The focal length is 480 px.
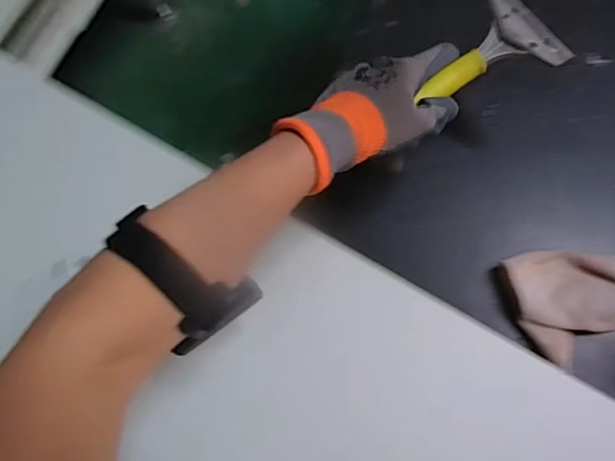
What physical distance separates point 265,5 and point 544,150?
133.3cm

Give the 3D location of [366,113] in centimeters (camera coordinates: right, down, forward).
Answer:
(4.5, -8.4, 34.3)

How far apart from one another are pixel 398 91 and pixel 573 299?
0.821 ft

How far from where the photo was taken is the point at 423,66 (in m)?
0.36

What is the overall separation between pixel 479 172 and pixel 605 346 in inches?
8.56

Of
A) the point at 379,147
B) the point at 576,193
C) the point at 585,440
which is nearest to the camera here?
the point at 379,147

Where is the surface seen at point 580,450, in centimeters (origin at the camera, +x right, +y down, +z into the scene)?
(24.5, 19.8, 39.3)

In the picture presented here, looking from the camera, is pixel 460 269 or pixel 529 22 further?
pixel 460 269

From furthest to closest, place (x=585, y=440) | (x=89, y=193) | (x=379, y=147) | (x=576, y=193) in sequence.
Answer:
(x=89, y=193), (x=576, y=193), (x=585, y=440), (x=379, y=147)

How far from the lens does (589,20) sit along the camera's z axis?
0.53 meters

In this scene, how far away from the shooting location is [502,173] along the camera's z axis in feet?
1.60

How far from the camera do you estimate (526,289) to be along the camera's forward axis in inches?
16.34

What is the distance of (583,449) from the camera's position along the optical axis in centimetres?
39.2

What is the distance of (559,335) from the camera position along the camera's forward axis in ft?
1.34

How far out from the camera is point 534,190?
480 mm

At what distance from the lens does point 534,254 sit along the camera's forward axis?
1.407 ft

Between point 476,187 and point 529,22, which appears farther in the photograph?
point 476,187

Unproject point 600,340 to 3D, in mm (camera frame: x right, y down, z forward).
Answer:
(290, 109, 430)

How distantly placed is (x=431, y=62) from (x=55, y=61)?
3.298 ft

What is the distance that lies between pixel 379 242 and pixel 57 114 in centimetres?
106.6

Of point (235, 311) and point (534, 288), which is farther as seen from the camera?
point (534, 288)

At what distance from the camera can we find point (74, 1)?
1126 millimetres

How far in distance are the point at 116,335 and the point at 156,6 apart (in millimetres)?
1461
